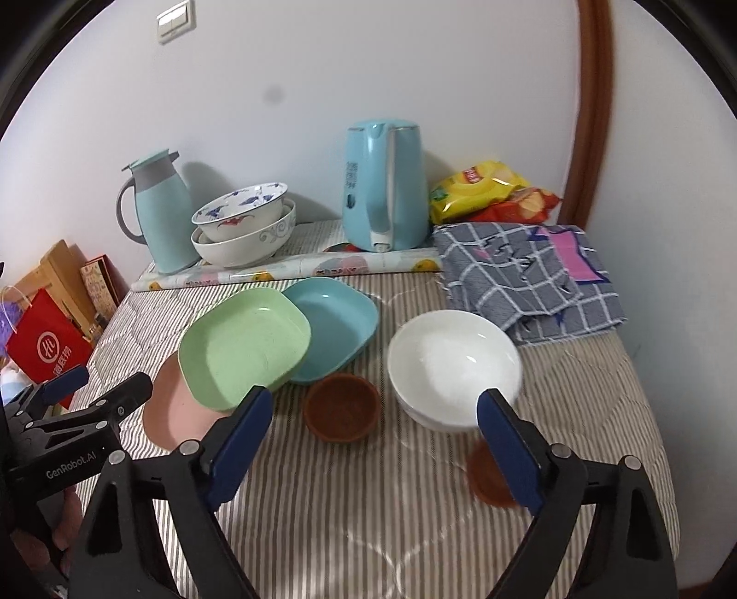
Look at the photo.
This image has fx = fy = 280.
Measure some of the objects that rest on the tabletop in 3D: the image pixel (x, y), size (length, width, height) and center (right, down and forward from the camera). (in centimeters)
1. small brown bowl: [340, 408]; [7.1, 6.1, 2.6]; [-2.6, 10.6, 25.4] cm
2. white bowl: [440, 363]; [12.2, 11.8, 6.0]; [7.9, 7.3, 25.5] cm

